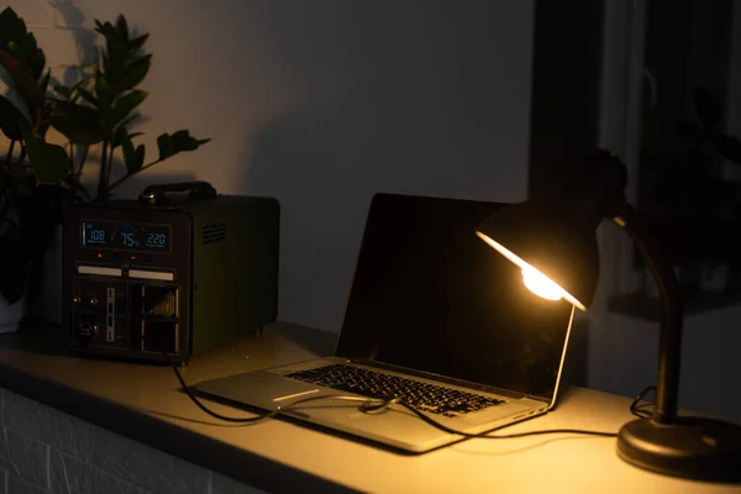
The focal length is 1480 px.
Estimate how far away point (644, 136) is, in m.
2.42
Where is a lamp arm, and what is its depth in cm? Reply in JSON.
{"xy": [666, 311], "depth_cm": 148.0}
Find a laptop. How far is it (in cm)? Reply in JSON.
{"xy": [422, 335], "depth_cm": 178.8}
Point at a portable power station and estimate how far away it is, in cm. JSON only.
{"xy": [169, 271], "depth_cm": 180.9}
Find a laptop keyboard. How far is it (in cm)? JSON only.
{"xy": [394, 389], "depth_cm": 167.9}
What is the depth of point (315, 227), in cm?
211.6
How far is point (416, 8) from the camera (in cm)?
198.4
